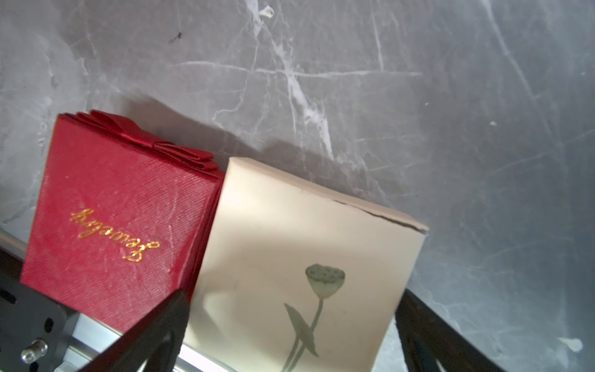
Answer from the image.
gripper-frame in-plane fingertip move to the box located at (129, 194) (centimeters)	7.5 left and 4.0 up
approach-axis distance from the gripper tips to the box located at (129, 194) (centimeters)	1.9
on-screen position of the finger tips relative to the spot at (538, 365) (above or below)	above
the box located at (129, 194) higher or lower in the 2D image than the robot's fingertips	higher
